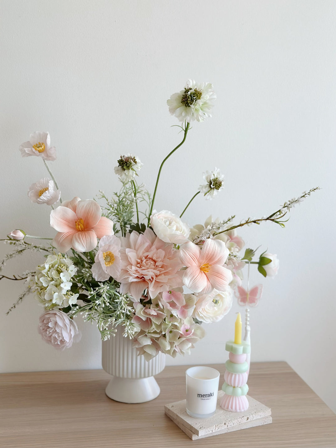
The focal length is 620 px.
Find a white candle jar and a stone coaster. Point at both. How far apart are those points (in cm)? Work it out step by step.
White candle jar: pixel (201, 391), depth ~ 101.2 cm
Stone coaster: pixel (218, 418), depth ~ 103.0 cm
Difference across the image ~ 5.8 cm
Depth difference = 103.0 - 101.2 = 1.8 cm
Total distance = sqrt(difference across the image**2 + depth difference**2) = sqrt(5.8**2 + 1.8**2) = 6.1 cm
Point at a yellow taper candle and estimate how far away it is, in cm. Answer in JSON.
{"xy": [238, 329], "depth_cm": 107.8}
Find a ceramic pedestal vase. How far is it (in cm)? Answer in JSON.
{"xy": [130, 371], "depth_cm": 107.2}
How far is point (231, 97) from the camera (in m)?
1.223
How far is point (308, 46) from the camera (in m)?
1.237
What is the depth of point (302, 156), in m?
1.264
